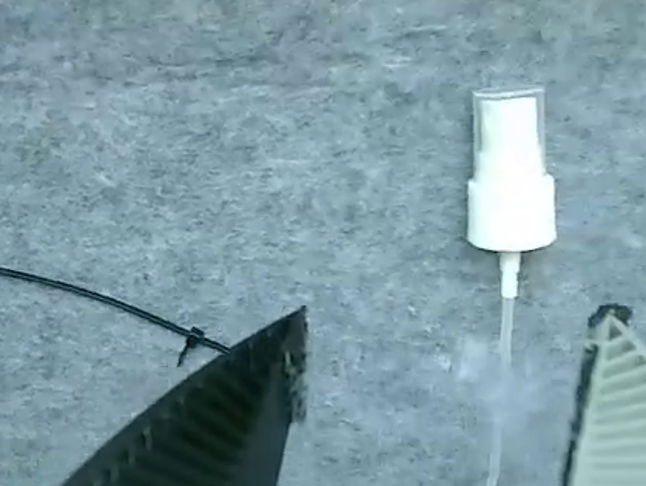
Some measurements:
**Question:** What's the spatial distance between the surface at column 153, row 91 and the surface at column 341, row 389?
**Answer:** 0.108 meters

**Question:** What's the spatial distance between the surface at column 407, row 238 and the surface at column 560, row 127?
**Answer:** 0.052 meters

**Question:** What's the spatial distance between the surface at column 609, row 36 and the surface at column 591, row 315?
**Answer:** 0.080 meters

